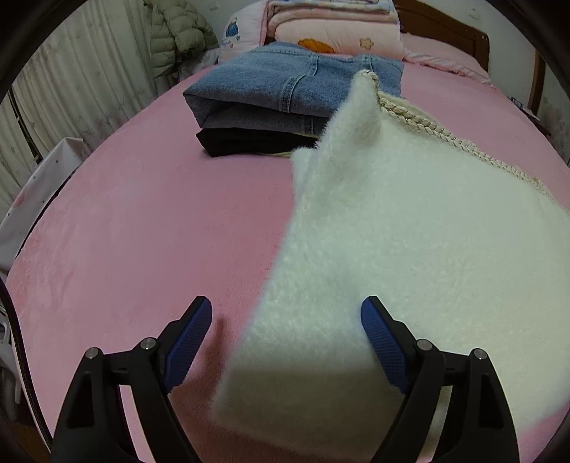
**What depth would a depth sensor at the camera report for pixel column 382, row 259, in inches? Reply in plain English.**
Pixel column 382, row 259 has a depth from the camera of 5.3 inches.

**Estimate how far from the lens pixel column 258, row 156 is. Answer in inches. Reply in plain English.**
From the look of it, pixel column 258, row 156 is 9.6 inches from the camera.

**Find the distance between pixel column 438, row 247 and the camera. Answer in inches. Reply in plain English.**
Seen from the camera, pixel column 438, row 247 lies at a depth of 5.3 inches.

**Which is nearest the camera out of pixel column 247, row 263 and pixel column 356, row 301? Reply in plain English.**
Looking at pixel column 247, row 263 and pixel column 356, row 301, the camera sits closer to pixel column 356, row 301.

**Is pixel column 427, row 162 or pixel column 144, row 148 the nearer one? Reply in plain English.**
From the camera's viewpoint, the closer of pixel column 427, row 162 and pixel column 144, row 148 is pixel column 427, row 162.

